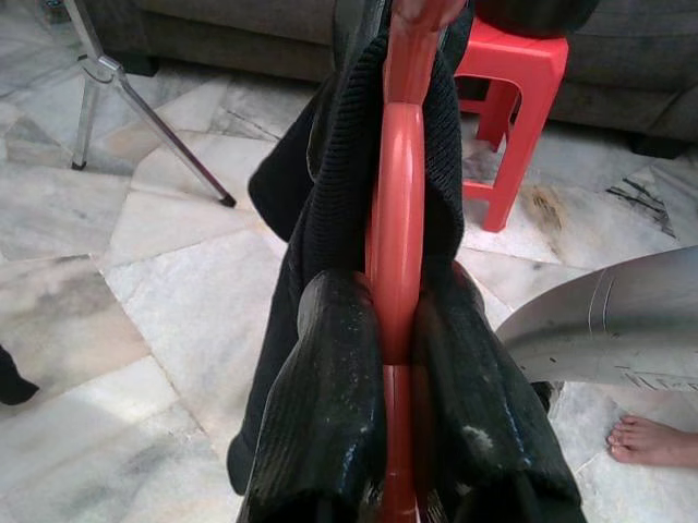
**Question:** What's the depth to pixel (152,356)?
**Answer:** Pixel (152,356) sits about 80.2 centimetres away.

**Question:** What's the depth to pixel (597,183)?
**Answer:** Pixel (597,183) sits about 118.4 centimetres away.

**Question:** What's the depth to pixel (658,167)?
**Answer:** Pixel (658,167) sits about 125.0 centimetres away.

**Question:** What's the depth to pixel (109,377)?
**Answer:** Pixel (109,377) sits about 77.5 centimetres away.

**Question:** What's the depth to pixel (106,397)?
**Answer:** Pixel (106,397) sits about 75.6 centimetres away.

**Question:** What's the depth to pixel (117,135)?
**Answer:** Pixel (117,135) sits about 110.6 centimetres away.

